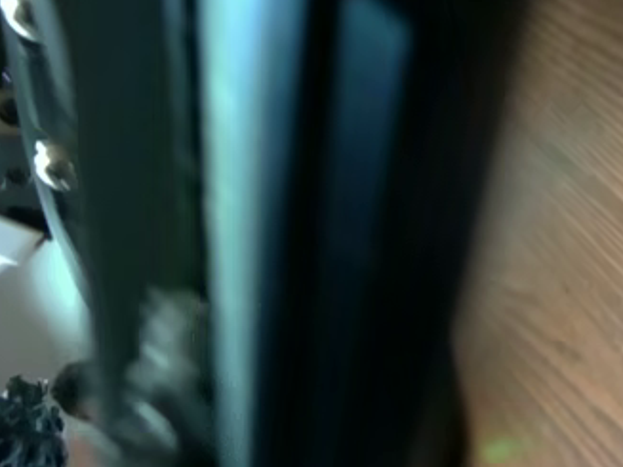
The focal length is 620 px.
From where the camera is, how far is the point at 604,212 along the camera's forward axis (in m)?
0.27

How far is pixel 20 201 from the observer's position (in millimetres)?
190

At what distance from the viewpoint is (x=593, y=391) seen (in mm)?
299

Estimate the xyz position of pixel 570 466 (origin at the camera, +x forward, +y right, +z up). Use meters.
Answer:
(0.329, 0.141, -0.126)

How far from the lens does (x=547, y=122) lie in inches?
12.19

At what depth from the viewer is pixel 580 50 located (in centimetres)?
27.6

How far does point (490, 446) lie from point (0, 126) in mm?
394

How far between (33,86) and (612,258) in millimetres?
261

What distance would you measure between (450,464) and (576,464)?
0.607 ft

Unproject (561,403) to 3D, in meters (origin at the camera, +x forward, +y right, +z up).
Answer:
(0.329, 0.136, -0.092)

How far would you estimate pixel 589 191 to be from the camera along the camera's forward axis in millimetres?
281

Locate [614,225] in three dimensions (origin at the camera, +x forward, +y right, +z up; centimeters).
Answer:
(26.8, 13.8, 0.3)

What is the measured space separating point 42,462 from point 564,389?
0.966ft

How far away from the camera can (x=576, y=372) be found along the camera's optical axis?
31.2 cm

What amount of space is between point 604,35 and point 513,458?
26.9 centimetres

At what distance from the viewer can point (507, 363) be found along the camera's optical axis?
0.39 m

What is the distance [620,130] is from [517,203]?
9.7 centimetres

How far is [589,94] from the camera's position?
272 mm
